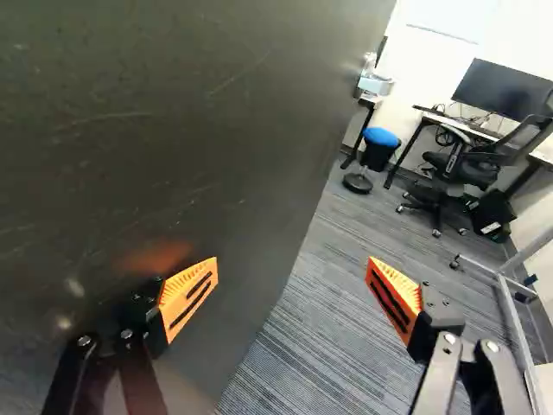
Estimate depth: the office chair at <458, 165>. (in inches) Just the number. 60.7
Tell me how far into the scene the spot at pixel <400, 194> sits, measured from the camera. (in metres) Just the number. 2.281
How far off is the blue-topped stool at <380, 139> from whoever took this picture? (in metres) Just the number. 1.723
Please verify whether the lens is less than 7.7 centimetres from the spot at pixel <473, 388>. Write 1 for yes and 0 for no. 0
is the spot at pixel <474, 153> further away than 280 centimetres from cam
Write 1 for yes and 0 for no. 0
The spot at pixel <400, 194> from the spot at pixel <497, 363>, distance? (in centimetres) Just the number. 252.1
